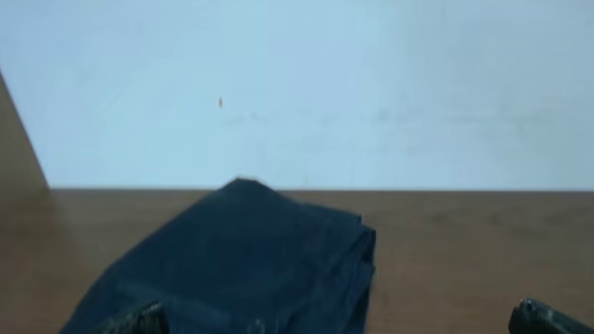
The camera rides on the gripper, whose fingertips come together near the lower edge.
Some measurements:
viewer distance to the dark navy shorts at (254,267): 15.3 inches.
fingertip-to-dark navy shorts lateral offset: 3.6 inches left.
